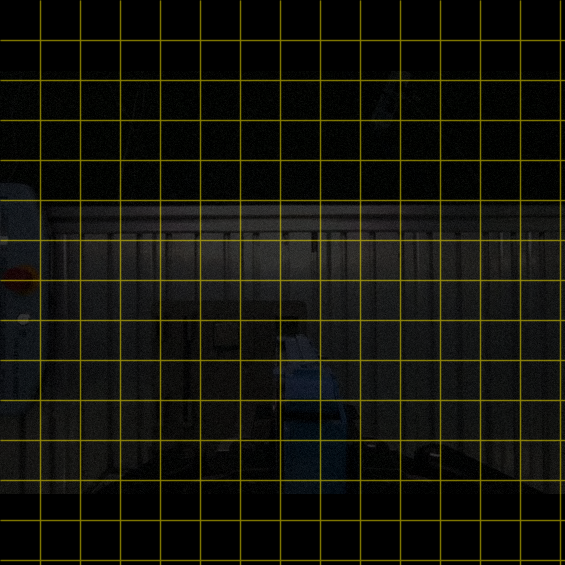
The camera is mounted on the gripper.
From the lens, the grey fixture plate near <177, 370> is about 46.6 cm away.
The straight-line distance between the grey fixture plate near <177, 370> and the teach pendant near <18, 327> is 20.5 cm.
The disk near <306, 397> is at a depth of 12.2 cm.
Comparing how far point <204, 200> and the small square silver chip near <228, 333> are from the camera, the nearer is the small square silver chip near <228, 333>.
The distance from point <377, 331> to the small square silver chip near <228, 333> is 20.3 cm.
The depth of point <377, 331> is 48.2 cm.
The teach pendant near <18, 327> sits 43.9 cm from the camera.
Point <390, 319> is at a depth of 48.3 cm.
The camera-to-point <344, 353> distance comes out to 48.3 cm.
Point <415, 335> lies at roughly 48.3 cm from the camera.
